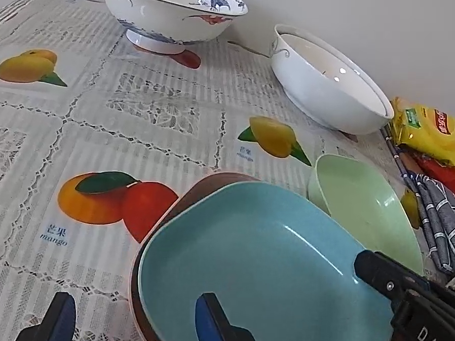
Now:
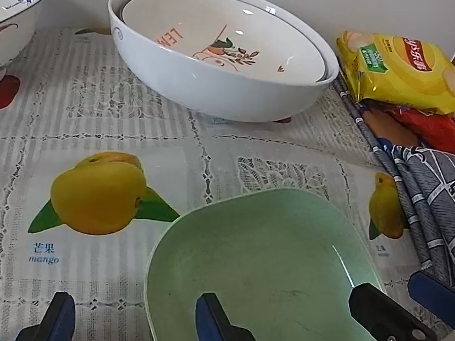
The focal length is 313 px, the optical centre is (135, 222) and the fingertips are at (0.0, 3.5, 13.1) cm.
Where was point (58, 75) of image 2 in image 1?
[225, 64]
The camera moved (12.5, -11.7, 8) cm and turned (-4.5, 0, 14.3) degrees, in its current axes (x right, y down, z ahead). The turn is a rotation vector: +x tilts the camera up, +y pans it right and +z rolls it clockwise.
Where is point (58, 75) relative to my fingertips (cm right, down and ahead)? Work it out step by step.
Match in image 1: (225, 64)
Lens distortion: too large to triangulate
Depth ≈ 24.9 cm
Right of the camera ≈ -6.8 cm
Down from the camera ≈ -13.0 cm
Offset = (right, down, depth) - fingertips = (-6.8, -13.0, 24.9) - (0.0, 3.5, 13.1) = (-6.8, -16.5, 11.8) cm
Is that point where the fingertips would close? no
